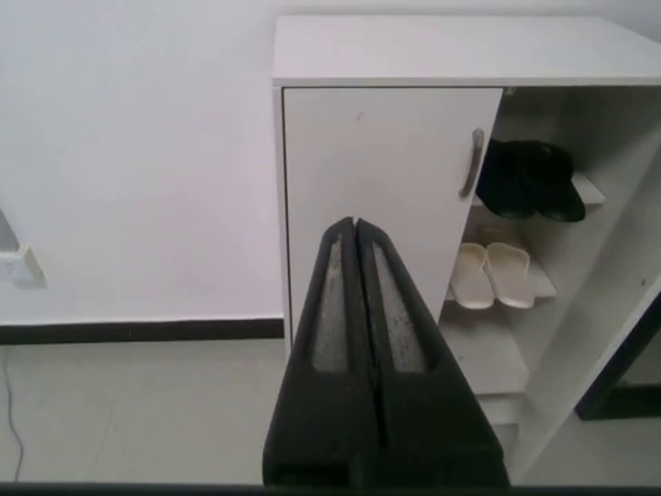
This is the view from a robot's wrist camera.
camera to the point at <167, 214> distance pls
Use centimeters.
87 centimetres

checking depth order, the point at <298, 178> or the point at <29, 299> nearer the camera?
The point at <298, 178>

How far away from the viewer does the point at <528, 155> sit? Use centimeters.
73 centimetres

